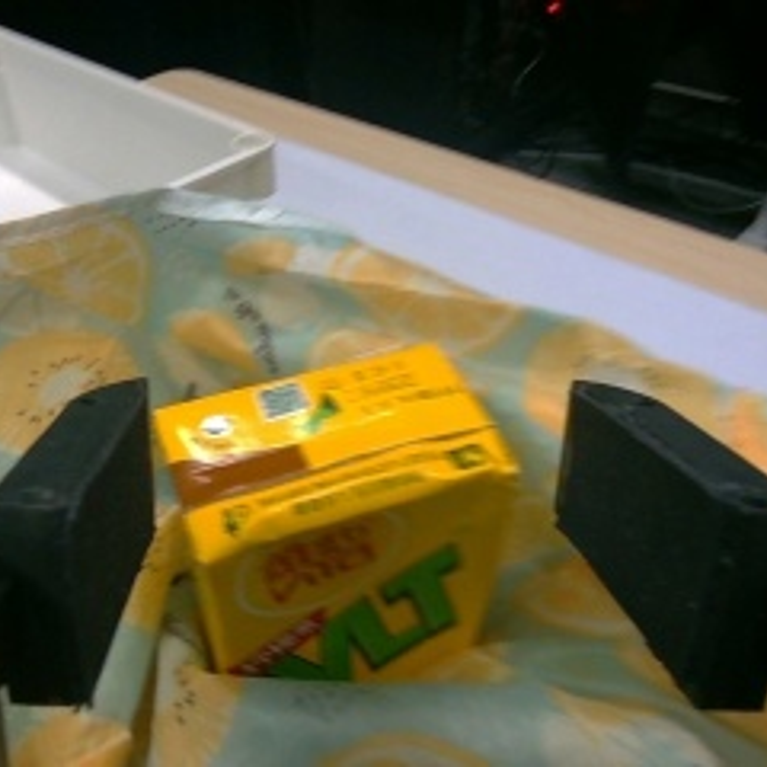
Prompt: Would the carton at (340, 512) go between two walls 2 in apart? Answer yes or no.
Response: No

